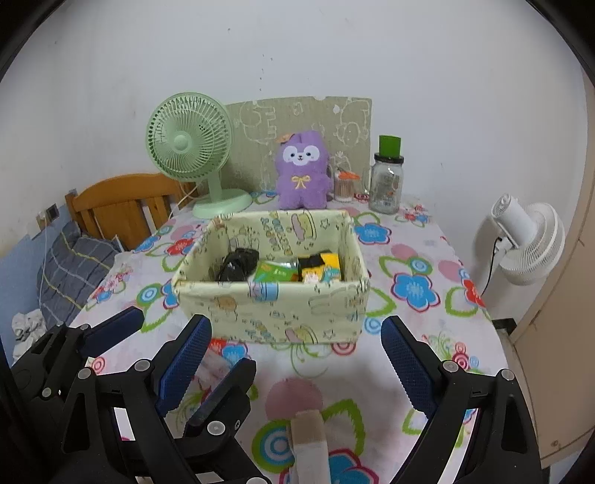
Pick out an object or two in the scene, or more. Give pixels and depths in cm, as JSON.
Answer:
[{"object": "beige soft roll", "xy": [308, 443], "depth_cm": 15.1}, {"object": "purple plush toy", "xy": [303, 171], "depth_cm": 52.1}, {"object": "green lid", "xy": [390, 146], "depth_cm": 43.7}, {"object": "yellow-black packet", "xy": [319, 266], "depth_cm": 27.0}, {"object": "green packet", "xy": [273, 273], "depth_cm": 27.8}, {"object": "green desk fan", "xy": [193, 148], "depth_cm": 41.5}]

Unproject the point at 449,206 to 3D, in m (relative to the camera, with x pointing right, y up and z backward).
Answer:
(0.499, 0.158, -0.610)

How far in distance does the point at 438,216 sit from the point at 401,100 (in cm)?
38.2

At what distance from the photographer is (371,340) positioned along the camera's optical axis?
252 millimetres

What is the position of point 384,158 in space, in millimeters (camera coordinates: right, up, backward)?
(199, 217, -454)

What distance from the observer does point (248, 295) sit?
203 millimetres

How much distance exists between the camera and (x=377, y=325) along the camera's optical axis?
268mm

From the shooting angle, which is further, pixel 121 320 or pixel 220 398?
pixel 121 320

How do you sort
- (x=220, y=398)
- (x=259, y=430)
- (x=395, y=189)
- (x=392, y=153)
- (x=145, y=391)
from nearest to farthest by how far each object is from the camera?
(x=145, y=391), (x=220, y=398), (x=259, y=430), (x=392, y=153), (x=395, y=189)

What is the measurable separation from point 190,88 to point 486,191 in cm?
100.9

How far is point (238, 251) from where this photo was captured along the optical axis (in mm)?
308

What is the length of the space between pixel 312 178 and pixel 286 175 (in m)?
0.064

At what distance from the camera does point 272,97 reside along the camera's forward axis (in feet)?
1.713

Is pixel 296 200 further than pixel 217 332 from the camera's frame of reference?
Yes

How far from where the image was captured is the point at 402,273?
0.345 metres

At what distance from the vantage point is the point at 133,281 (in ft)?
1.182

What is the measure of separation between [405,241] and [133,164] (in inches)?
37.10

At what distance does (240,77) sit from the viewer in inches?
19.31
